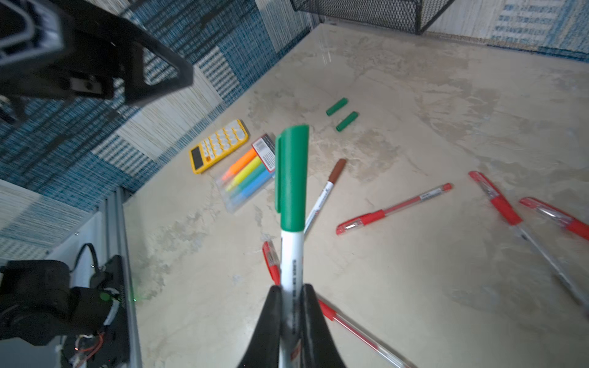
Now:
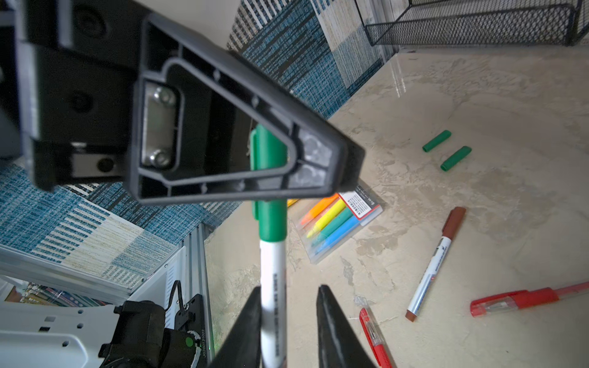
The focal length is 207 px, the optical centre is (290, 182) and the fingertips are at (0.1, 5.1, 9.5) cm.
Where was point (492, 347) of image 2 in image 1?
[345, 253]
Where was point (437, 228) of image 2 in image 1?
[326, 176]
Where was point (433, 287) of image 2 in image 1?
[317, 219]
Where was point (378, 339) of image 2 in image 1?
[274, 262]
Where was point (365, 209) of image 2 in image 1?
[275, 163]
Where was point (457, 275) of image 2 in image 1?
[333, 209]
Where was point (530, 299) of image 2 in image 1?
[370, 218]
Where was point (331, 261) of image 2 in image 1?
[246, 209]
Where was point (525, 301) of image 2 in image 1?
[367, 220]
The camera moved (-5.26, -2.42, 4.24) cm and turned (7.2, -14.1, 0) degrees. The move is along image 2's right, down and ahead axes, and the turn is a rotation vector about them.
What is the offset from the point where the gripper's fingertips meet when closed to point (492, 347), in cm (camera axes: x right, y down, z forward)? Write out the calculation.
Match in image 1: (345, 253)
Lens distortion: small
Without the rotation = (345, 253) rotated by (-7.2, 14.1, 0) degrees = (410, 293)
Shift in x = 410 − 492 = -82 px
Pixels from centre = 410 − 290 = 120 px
Depth = (focal length × move right − pixels from centre × move ahead) / shift = (207 × (-5.26) − 120 × 4.24) / (-82) = (-1088.82 − 508.8) / (-82) = -1597.62 / (-82) = 19.5 cm
Right of the camera ≈ 19.1 cm
Down from the camera ≈ 14.6 cm
From the fingertips = (right, down, depth) − fingertips = (19.1, 14.6, 19.5) − (0.1, 5.1, 9.5) = (19.0, 9.5, 10.0) cm
Is that point where the fingertips would close? no
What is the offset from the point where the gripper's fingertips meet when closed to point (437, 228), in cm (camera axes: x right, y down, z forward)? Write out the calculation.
Match in image 1: (326, 176)
Lens distortion: small
Without the rotation = (326, 176) rotated by (-7.2, 14.1, 0) degrees = (382, 203)
Shift in x = 382 − 437 = -55 px
Pixels from centre = 382 − 290 = 92 px
Depth = (focal length × move right − pixels from centre × move ahead) / shift = (207 × (-5.26) − 92 × 4.24) / (-55) = (-1088.82 − 390.08) / (-55) = -1478.9 / (-55) = 26.9 cm
Right of the camera ≈ 19.1 cm
Down from the camera ≈ 5.6 cm
From the fingertips = (right, down, depth) − fingertips = (19.1, 5.6, 26.9) − (0.1, 5.1, 9.5) = (19.0, 0.5, 17.4) cm
Is that point where the fingertips would close? no
